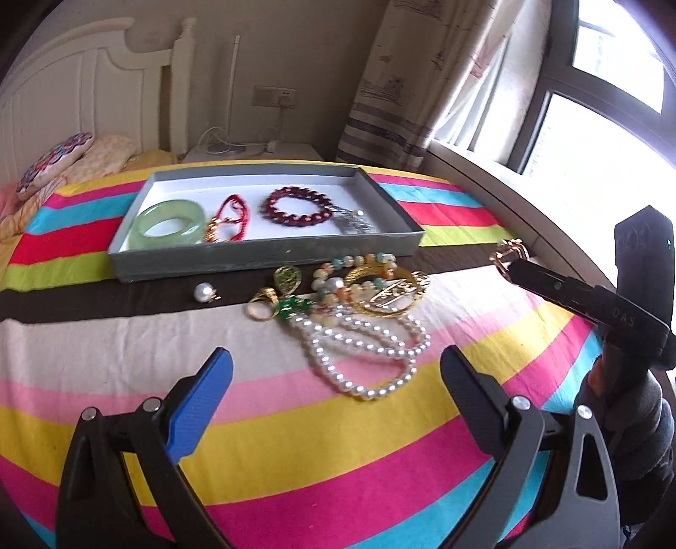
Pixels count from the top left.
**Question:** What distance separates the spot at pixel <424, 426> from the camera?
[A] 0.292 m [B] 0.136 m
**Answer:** [B]

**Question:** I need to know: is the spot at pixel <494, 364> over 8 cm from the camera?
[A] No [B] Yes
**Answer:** [B]

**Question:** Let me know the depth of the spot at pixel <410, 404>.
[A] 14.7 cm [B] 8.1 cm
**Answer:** [A]

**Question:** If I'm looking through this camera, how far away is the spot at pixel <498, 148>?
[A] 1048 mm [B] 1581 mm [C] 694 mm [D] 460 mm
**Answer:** [C]

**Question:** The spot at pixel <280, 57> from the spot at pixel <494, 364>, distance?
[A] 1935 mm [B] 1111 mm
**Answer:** [B]

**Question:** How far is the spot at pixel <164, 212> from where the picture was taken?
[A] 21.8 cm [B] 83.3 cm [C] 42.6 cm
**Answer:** [A]

